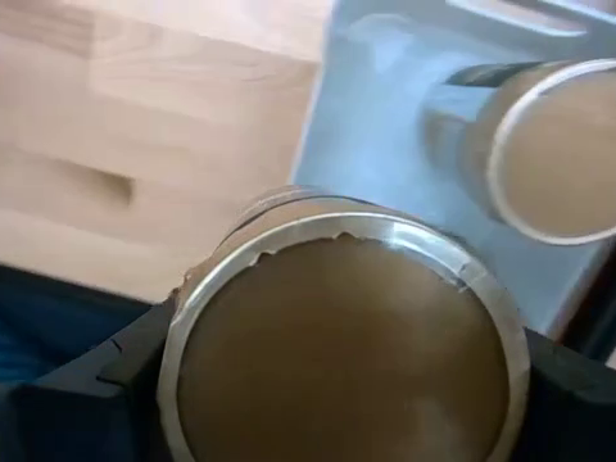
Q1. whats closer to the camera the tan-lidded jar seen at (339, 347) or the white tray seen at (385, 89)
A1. the tan-lidded jar

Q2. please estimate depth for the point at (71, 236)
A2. 29.1 centimetres

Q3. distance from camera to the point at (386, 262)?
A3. 6.9 centimetres

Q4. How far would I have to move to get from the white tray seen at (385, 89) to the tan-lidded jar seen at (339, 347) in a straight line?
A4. 19.9 centimetres

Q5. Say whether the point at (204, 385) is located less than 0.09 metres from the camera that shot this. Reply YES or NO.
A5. YES

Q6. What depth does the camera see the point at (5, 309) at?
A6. 32.2 centimetres

